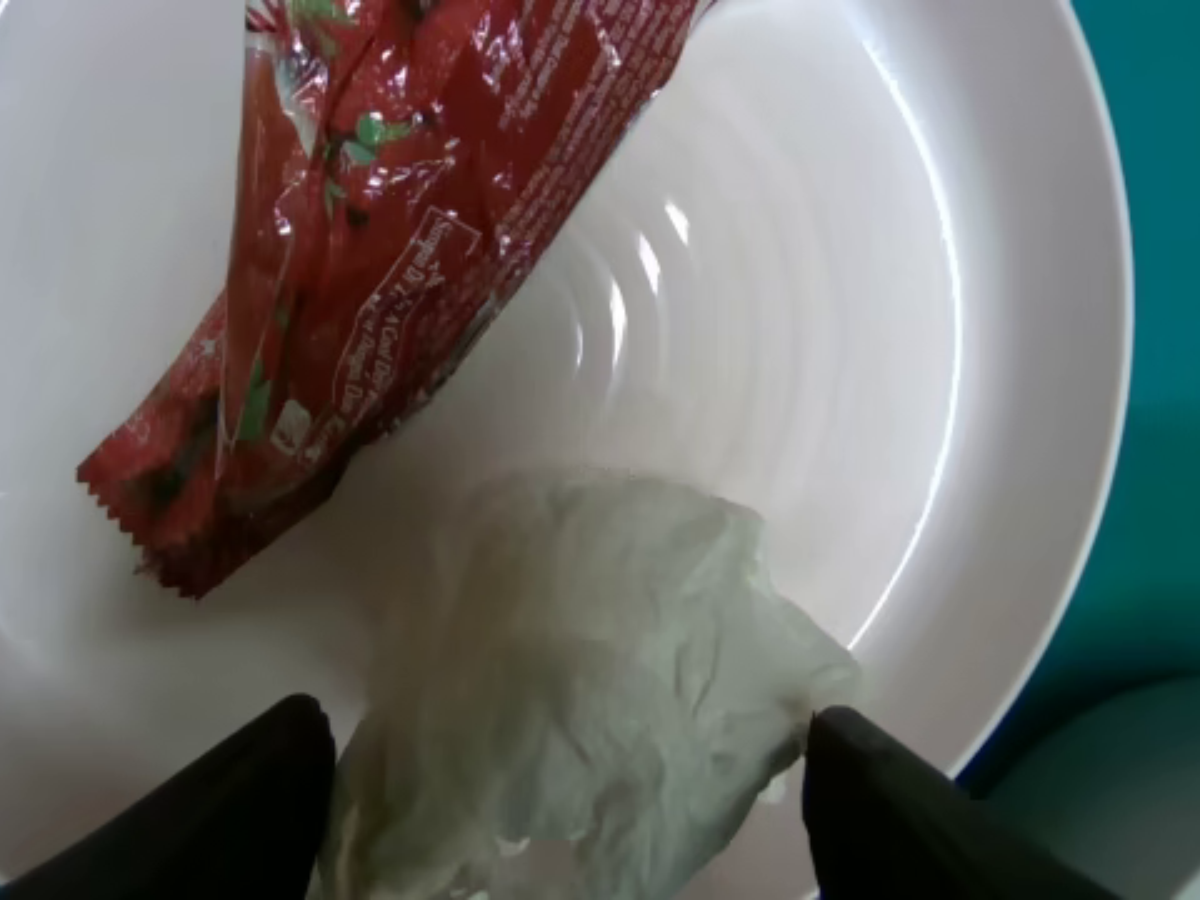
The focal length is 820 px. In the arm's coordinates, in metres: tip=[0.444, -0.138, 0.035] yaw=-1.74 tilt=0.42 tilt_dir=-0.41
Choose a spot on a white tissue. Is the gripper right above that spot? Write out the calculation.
White tissue: pixel (611, 676)
Where the gripper would land: (565, 740)
Offset right in the image ≈ 0.003 m
Offset up in the image ≈ 0.011 m
Image right, in the arm's axes = (cos(yaw), sin(yaw)) = (cos(-1.74), sin(-1.74)) = (-0.168, -0.986)
Image up, in the arm's axes = (-sin(yaw), cos(yaw)) = (0.986, -0.168)
Move = offset right * image right + offset up * image up = 0.003 * (-0.168, -0.986) + 0.011 * (0.986, -0.168) = (0.010, -0.005) m
Target = tip + move = (0.444, -0.138) + (0.010, -0.005) = (0.454, -0.143) m
Length of the move = sqrt(0.010^2 + (-0.005)^2) = 0.011 m
Lined up (within 0.02 m)? 0.011 < 0.02, so yes
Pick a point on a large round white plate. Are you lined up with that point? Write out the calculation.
Large round white plate: pixel (811, 328)
Where the gripper would land: (565, 740)
Offset right in the image ≈ 0.041 m
Offset up in the image ≈ 0.052 m
Image right, in the arm's axes = (cos(yaw), sin(yaw)) = (cos(-1.74), sin(-1.74)) = (-0.168, -0.986)
Image up, in the arm's axes = (-sin(yaw), cos(yaw)) = (0.986, -0.168)
Move = offset right * image right + offset up * image up = 0.041 * (-0.168, -0.986) + 0.052 * (0.986, -0.168) = (0.044, -0.049) m
Target = tip + move = (0.444, -0.138) + (0.044, -0.049) = (0.488, -0.187) m
Length of the move = sqrt(0.044^2 + (-0.049)^2) = 0.066 m
Lined up (within 0.02 m)? 0.066 >= 0.02, so no
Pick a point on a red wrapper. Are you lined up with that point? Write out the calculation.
Red wrapper: pixel (438, 111)
Where the gripper would land: (565, 740)
Offset right in the image ≈ -0.016 m
Offset up in the image ≈ 0.073 m
Image right, in the arm's axes = (cos(yaw), sin(yaw)) = (cos(-1.74), sin(-1.74)) = (-0.168, -0.986)
Image up, in the arm's axes = (-sin(yaw), cos(yaw)) = (0.986, -0.168)
Move = offset right * image right + offset up * image up = -0.016 * (-0.168, -0.986) + 0.073 * (0.986, -0.168) = (0.075, 0.004) m
Target = tip + move = (0.444, -0.138) + (0.075, 0.004) = (0.519, -0.134) m
Length of the move = sqrt(0.075^2 + 0.004^2) = 0.075 m
Lined up (within 0.02 m)? 0.075 >= 0.02, so no
